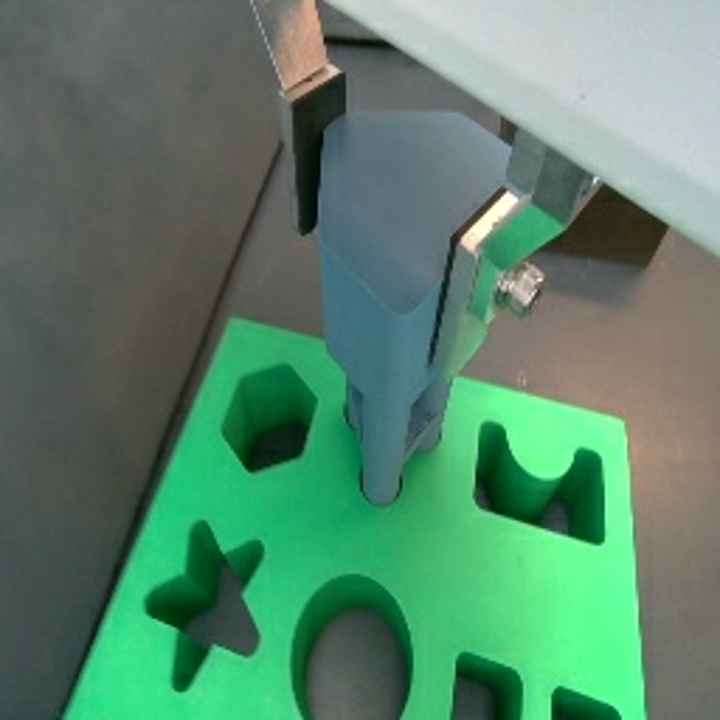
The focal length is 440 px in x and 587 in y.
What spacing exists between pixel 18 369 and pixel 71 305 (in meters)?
0.042

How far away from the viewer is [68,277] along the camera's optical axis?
270mm

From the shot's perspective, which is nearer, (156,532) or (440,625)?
(440,625)

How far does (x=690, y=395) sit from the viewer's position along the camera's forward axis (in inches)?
11.46

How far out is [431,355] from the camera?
15.7 centimetres

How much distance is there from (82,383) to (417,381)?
0.213m

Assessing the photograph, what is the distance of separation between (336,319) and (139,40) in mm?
296

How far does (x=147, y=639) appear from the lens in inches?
7.69

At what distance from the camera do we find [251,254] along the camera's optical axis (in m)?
0.371

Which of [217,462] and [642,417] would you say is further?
[642,417]

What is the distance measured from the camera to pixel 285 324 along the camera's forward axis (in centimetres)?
33.6

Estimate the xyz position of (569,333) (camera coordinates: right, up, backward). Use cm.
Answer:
(15.9, 1.6, -31.9)

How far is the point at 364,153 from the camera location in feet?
0.490

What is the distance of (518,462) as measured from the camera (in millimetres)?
223

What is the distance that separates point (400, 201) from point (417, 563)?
0.412 feet

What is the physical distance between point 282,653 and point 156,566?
0.230 feet

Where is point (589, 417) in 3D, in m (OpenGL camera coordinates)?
(0.126, -0.022, -0.232)

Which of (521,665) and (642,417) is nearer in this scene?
(521,665)

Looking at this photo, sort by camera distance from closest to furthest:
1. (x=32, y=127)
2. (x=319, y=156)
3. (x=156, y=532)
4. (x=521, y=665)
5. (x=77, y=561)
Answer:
(x=319, y=156), (x=521, y=665), (x=156, y=532), (x=77, y=561), (x=32, y=127)

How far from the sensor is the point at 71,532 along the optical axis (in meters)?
0.245

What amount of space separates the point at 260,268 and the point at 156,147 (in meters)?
0.102

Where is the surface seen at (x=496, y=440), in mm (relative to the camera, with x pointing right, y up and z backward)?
(79, -32, -241)

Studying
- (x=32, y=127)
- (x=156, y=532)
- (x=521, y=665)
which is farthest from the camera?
(x=32, y=127)
